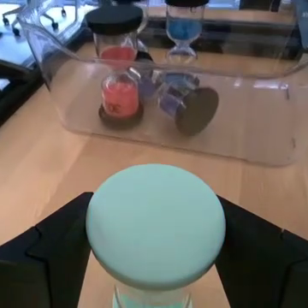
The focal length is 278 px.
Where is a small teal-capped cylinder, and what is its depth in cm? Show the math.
Pixel: (154, 224)
Edges: (87, 235), (224, 235)
Apparent span = 224 − 87 = 137 px
True span ≈ 4.2 cm
Depth = focal length × true span / apparent span = 278 × 4.2 / 137 = 8.5 cm
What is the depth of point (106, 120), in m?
0.256
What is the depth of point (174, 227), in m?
0.085
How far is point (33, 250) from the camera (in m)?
0.061
